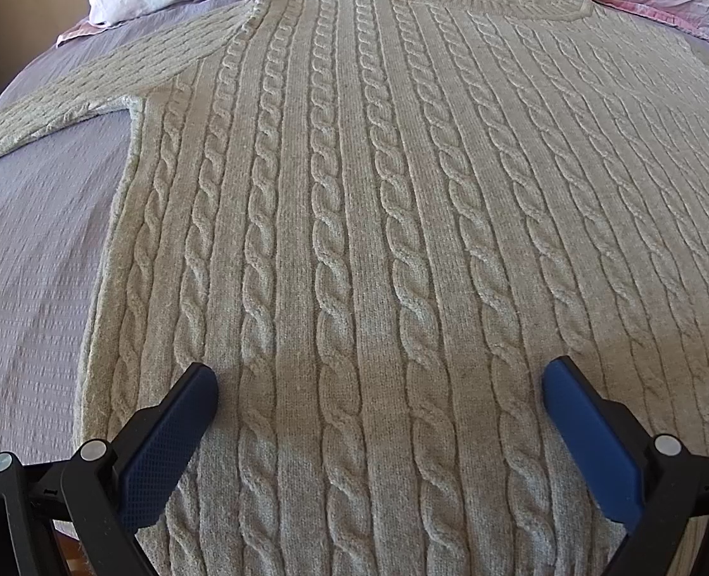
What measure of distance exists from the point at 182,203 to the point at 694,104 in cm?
33.1

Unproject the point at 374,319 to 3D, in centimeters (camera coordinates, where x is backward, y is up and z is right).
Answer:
(-12.2, -1.0, 0.6)

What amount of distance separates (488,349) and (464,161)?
81mm

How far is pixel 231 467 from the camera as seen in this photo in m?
0.101

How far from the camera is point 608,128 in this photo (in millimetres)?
161

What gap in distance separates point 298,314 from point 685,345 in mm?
141

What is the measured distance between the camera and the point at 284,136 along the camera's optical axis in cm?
16.8

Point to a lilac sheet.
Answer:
[2,255]

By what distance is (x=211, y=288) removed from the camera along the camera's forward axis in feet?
0.427

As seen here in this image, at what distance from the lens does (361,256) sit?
5.25 inches

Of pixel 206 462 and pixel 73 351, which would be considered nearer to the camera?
pixel 206 462

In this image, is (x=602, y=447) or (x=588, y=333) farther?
(x=588, y=333)

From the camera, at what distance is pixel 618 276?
12.1cm

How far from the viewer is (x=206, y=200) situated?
0.495 ft

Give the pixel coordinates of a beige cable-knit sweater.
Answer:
(383, 198)

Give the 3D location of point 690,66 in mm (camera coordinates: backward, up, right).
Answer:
(-204, 189, 295)

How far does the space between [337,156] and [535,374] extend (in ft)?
0.376

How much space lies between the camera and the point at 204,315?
127mm

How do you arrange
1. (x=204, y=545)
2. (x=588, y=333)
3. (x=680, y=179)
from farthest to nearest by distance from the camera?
(x=680, y=179) > (x=588, y=333) > (x=204, y=545)
